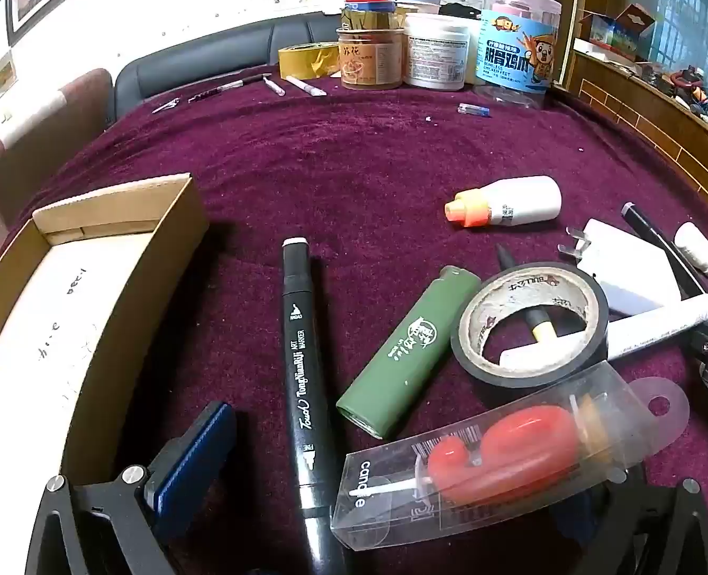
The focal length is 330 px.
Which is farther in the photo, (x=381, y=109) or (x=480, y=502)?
(x=381, y=109)

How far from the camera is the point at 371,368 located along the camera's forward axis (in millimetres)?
110

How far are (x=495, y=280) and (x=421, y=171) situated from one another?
0.399ft

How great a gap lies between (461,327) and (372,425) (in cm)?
4.7

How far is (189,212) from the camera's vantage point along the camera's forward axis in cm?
15.6

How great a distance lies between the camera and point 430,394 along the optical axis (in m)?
0.113

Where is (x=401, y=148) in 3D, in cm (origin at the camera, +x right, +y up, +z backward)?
(3.6, 10.9, -23.6)

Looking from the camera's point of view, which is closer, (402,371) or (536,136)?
(402,371)

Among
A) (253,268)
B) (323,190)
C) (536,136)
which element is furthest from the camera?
(536,136)

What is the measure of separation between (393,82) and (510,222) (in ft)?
0.963

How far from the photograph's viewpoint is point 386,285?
147 mm

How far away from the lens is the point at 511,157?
0.758ft

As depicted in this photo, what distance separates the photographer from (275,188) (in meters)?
0.205

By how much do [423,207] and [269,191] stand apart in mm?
100

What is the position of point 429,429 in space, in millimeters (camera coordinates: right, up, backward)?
(26, -50, -104)

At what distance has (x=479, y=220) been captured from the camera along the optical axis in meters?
0.161

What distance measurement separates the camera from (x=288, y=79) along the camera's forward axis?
15.92 inches
